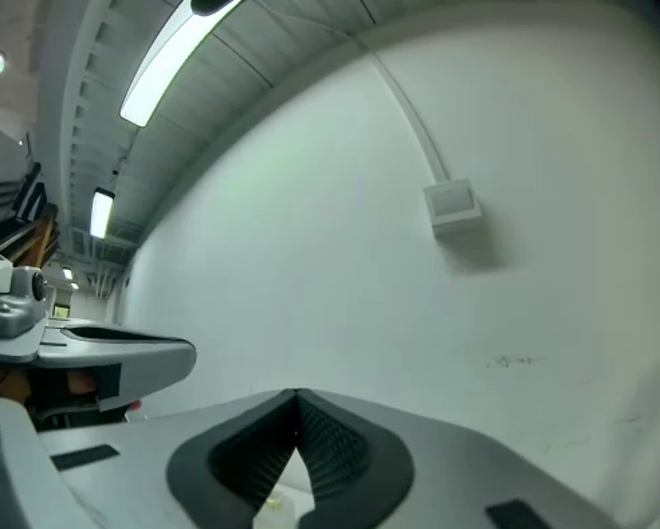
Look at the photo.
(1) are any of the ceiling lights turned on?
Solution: yes, the lights overhead are glowing.
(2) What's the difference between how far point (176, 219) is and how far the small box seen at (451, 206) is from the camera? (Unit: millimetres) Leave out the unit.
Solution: 866
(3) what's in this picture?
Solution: a wide-angle indoor view from a gripper with grey and black jaws, facing a big pale wall with a small white box on it, and another grey device off to the left.
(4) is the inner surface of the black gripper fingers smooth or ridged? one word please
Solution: ridged
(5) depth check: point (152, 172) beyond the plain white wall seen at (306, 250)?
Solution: Yes
